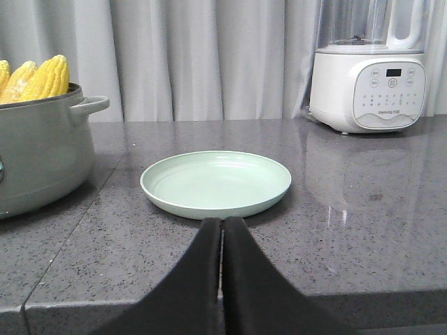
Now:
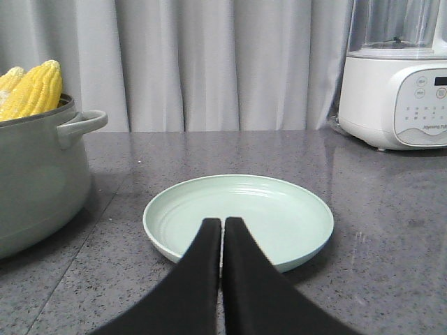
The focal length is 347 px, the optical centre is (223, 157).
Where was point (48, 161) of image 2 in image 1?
[64, 134]
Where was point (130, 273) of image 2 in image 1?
[132, 220]
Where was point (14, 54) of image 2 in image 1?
[17, 51]
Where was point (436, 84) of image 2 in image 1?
[387, 75]
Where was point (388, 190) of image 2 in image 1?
[344, 163]
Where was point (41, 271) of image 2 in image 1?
[60, 221]
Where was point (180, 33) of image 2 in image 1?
[168, 32]
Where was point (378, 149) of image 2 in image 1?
[342, 133]
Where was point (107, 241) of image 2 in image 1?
[111, 200]
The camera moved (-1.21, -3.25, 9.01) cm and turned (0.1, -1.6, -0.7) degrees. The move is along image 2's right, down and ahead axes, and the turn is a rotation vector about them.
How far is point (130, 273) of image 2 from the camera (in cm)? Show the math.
In image 1: (132, 220)
Lens distortion: small
Without the rotation = (132, 220) rotated by (-0.1, 1.6, 0.7) degrees = (141, 219)
Shift in y = 219 − 273 = -54 px
Pixels from centre = 219 − 157 = 62 px
Depth = (focal length × move down − pixels from centre × move ahead) ÷ shift = (347 × (-3.25) − 62 × 9.01) ÷ (-54) = (-1127.75 − 558.62) ÷ (-54) = -1686.37 ÷ (-54) = 31.2 cm
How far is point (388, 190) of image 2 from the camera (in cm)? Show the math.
In image 1: (344, 163)
Lens distortion: small
Without the rotation = (344, 163) rotated by (-0.1, 1.6, 0.7) degrees = (355, 165)
Shift in x = 355 − 388 = -33 px
Pixels from centre = 355 − 223 = 132 px
Depth = (focal length × move right − pixels from centre × move ahead) ÷ shift = (347 × (-1.21) − 132 × 9.01) ÷ (-33) = (-419.87 − 1189.32) ÷ (-33) = -1609.19 ÷ (-33) = 48.8 cm
